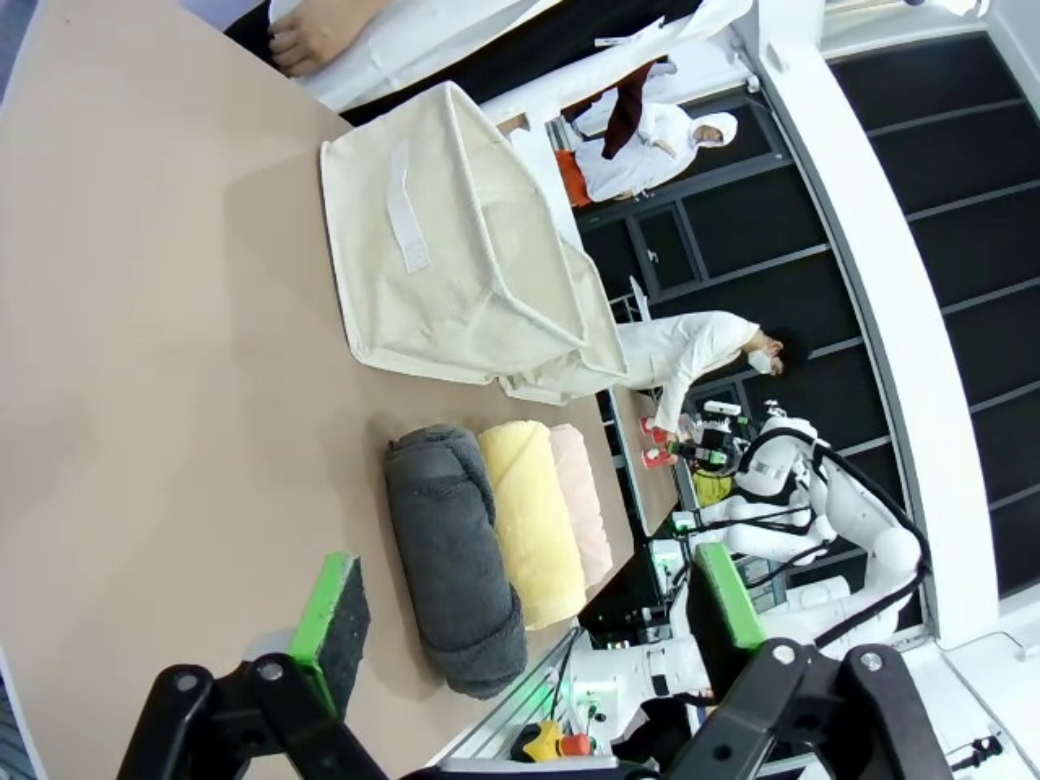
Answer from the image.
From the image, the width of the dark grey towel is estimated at 7 centimetres.
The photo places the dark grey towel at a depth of 41 centimetres.
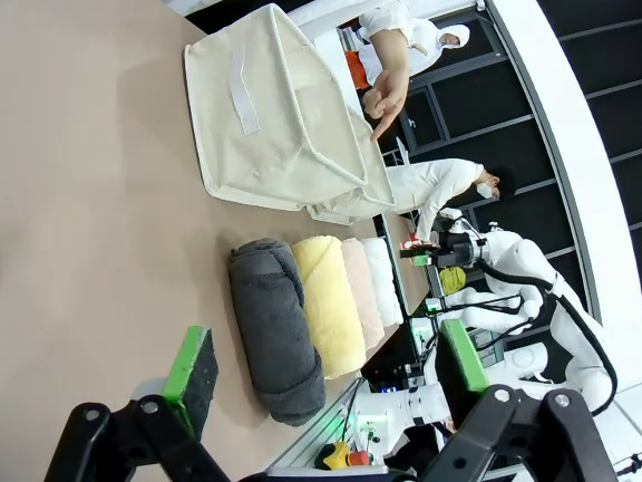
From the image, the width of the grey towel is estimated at 7 centimetres.
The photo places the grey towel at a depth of 41 centimetres.
